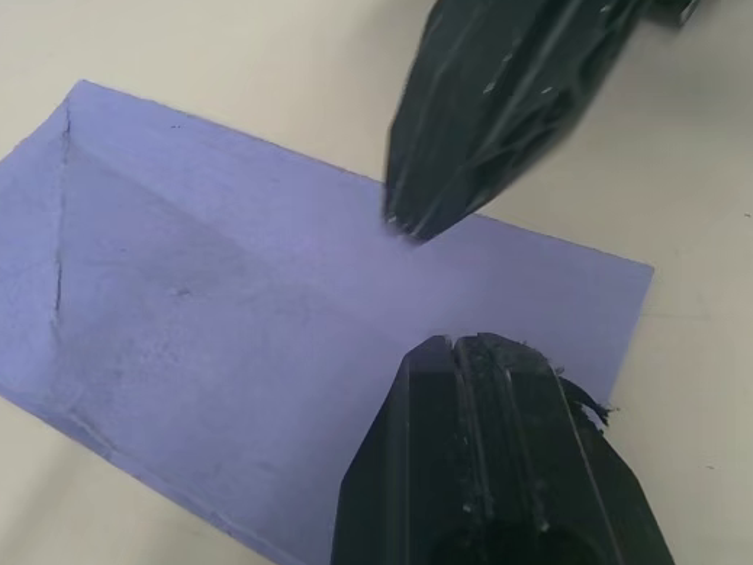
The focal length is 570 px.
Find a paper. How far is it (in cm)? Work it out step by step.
Location: (192, 294)
Endpoints: (209, 521), (326, 166)
Size in the image = √((326 - 209)² + (521 - 166)²) = 374 px
Real size ≈ 7.6 cm
Depth = focal length · real size / size in the image = 570 · 7.6 / 374 = 11.6 cm
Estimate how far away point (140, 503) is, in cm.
9.8
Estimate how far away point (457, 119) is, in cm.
8.8
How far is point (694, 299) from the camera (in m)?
0.107
